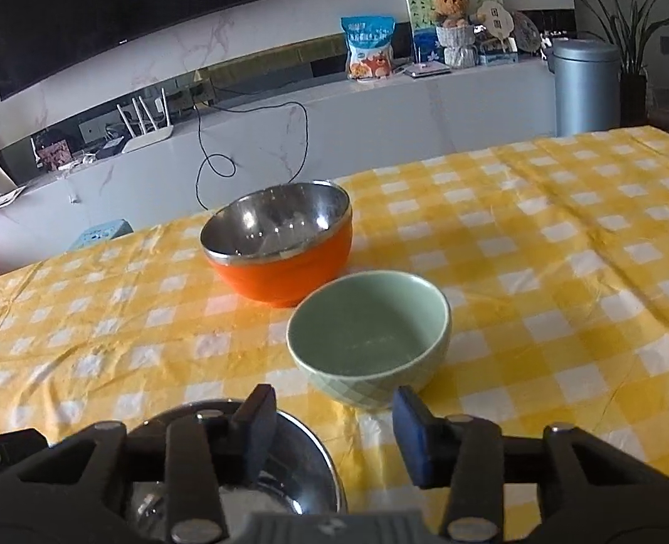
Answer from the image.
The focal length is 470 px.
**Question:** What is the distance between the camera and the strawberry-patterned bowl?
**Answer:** I can't see the strawberry-patterned bowl here.

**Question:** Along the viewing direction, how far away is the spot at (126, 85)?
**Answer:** That's 1.54 meters.

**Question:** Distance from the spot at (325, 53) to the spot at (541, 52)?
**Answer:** I'd say 0.80 meters.

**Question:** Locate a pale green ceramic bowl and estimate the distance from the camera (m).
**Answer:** (370, 334), 0.30 meters

